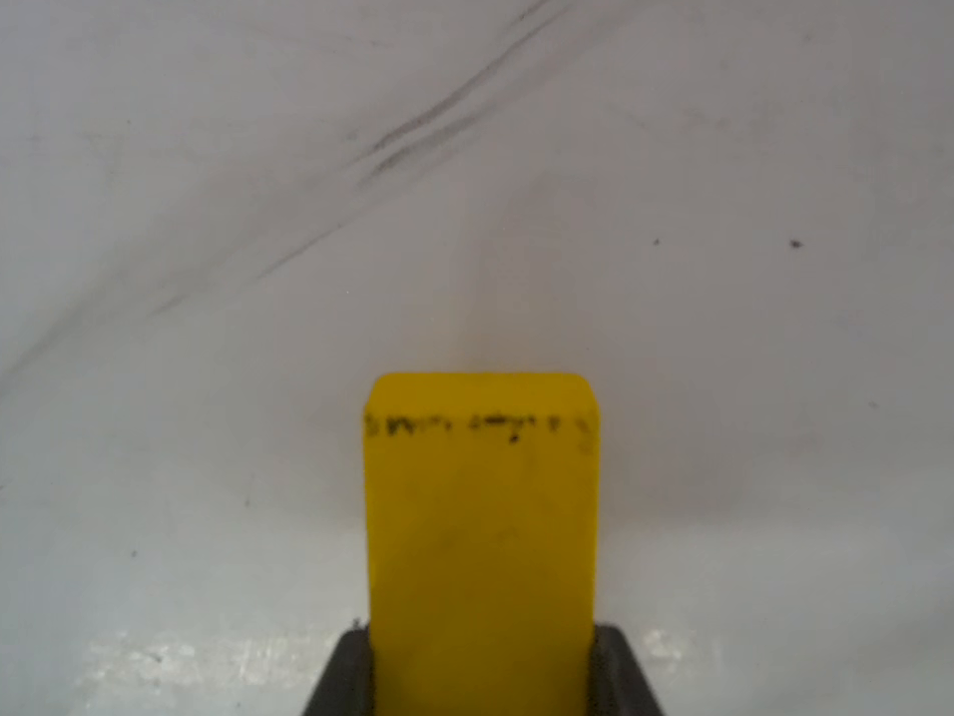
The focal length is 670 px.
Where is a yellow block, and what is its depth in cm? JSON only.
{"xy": [480, 448], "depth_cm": 7.8}
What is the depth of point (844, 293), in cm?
11.1
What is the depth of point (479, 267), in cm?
11.0
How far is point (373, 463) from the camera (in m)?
0.08
